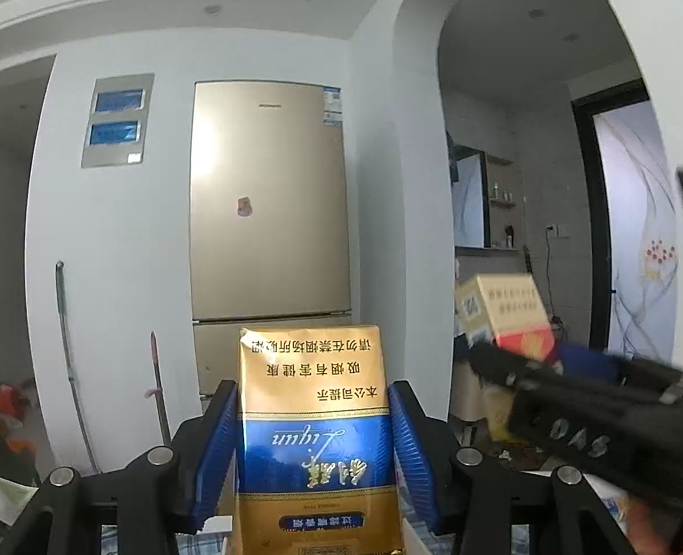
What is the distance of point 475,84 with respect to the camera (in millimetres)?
1958

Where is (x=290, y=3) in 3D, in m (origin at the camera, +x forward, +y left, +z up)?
(1.402, 0.229, 1.431)

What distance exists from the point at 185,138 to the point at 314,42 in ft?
3.065

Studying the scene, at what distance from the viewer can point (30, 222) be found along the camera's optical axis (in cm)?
120.0

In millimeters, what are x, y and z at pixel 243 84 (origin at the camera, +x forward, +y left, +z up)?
(1066, 328, 680)

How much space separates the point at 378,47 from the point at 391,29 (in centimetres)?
14.9

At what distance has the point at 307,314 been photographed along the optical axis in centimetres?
115.0

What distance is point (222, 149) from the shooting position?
1050 millimetres

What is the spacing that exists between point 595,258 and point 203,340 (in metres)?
2.034

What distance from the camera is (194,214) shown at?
1025 millimetres

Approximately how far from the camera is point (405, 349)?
4.509ft

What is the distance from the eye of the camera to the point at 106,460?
4.328 feet

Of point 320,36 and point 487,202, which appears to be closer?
point 320,36

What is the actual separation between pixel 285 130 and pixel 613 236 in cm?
179.8

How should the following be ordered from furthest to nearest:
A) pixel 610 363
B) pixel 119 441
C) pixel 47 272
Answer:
pixel 119 441 > pixel 47 272 > pixel 610 363

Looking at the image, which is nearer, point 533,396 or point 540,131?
point 533,396

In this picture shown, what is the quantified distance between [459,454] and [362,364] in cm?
5.2

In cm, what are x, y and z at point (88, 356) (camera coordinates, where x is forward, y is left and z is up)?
(131.8, 119.2, -36.3)

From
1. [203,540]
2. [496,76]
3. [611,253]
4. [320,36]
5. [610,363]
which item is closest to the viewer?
[610,363]

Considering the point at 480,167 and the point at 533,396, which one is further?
the point at 480,167

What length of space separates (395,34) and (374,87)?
11.68 inches

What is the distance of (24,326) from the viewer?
7.682ft

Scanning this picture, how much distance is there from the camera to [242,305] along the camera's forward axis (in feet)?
3.544
